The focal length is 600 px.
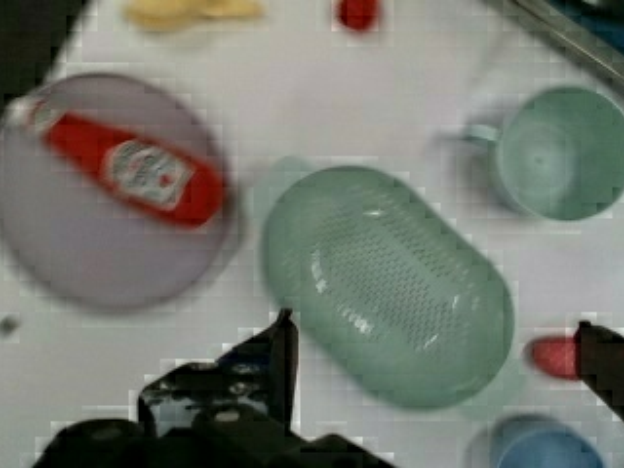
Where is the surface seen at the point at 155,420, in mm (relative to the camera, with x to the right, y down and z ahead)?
(-28, 33, 108)

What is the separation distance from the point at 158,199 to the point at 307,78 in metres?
0.186

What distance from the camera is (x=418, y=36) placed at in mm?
590

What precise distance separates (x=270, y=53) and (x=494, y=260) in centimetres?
30.3

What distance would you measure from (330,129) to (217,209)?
13.7 cm

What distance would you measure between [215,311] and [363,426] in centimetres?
18.8

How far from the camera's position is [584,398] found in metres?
0.614

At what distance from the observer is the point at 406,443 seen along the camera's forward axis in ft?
1.984

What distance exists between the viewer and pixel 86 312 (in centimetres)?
57.3

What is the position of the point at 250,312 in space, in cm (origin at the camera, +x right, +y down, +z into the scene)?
(-5.9, 7.6, 57.9)

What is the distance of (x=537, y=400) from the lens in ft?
2.008

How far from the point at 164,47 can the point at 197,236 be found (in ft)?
0.615

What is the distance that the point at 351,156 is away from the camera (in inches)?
23.26

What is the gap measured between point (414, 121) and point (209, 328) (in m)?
0.284

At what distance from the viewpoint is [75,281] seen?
0.566 metres

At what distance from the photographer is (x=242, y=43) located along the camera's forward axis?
58.8cm

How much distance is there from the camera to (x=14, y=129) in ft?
1.832

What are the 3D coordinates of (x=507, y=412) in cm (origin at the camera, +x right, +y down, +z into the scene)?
(19.8, 18.0, 60.9)
